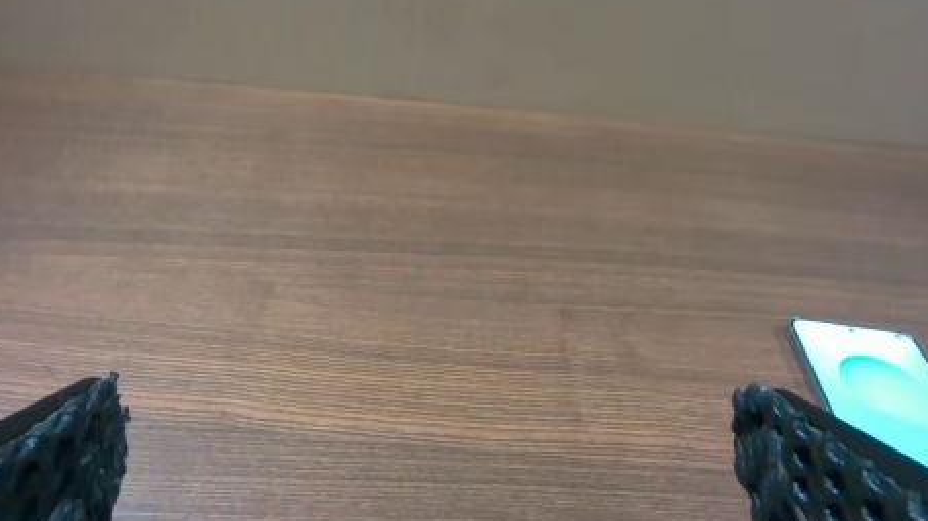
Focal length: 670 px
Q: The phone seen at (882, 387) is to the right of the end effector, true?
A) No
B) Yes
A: B
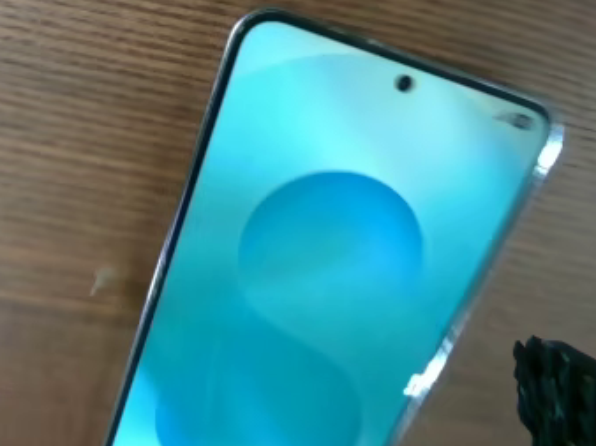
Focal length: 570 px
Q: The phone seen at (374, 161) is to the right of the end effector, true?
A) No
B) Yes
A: B
